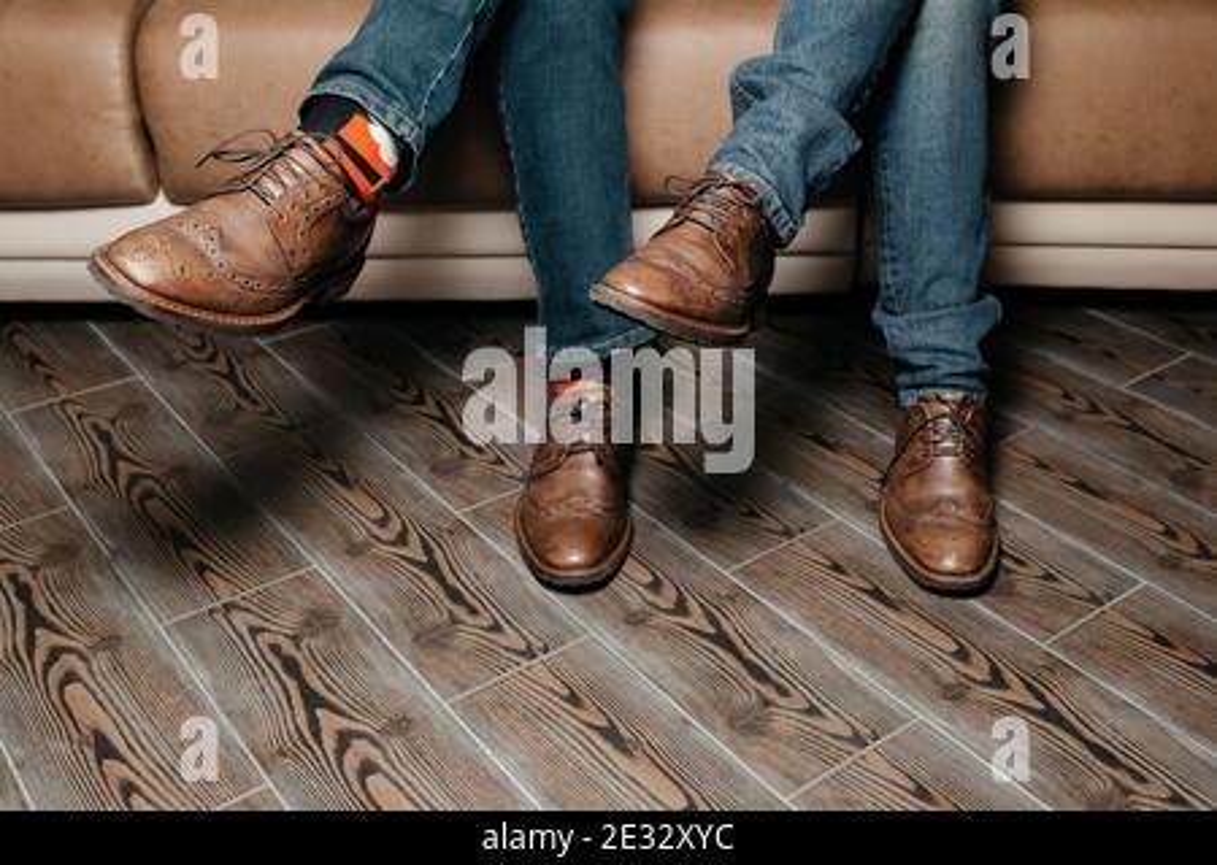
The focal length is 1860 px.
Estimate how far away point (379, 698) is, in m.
1.911
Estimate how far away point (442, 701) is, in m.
1.907
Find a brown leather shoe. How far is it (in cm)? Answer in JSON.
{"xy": [247, 244], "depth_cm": 182.0}
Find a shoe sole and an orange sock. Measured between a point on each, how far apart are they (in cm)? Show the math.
Shoe sole: pixel (209, 317), depth ≈ 181.1 cm
Orange sock: pixel (366, 155), depth ≈ 188.8 cm
Offset across the image ≈ 22.2 cm
Depth offset = 188.8 - 181.1 = 7.7 cm
Total distance = sqrt(offset across the image^2 + depth offset^2) = sqrt(22.2^2 + 7.7^2) = 23.5 cm
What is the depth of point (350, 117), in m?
1.879
